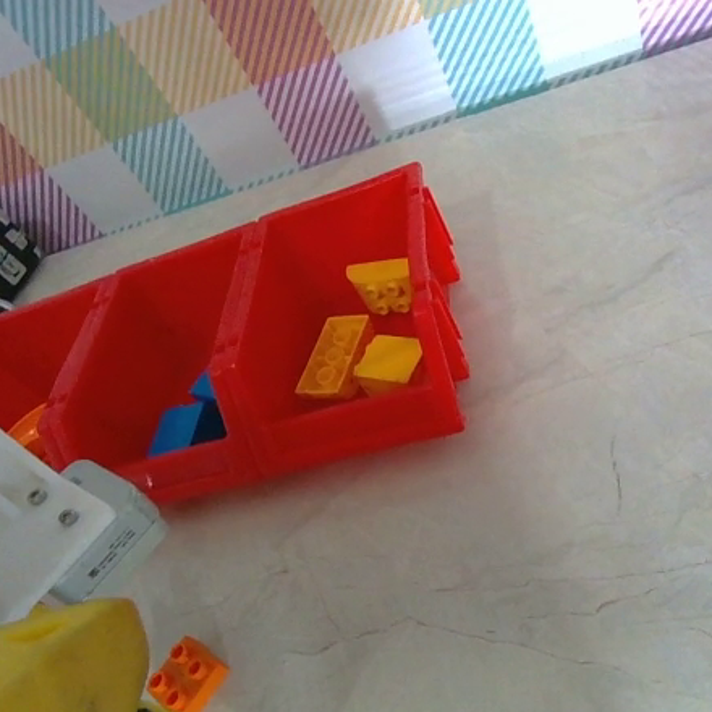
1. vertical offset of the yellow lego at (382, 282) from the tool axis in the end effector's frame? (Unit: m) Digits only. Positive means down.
0.049
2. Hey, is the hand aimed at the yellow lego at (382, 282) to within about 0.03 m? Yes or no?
No.
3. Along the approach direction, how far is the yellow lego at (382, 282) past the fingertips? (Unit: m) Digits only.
0.342
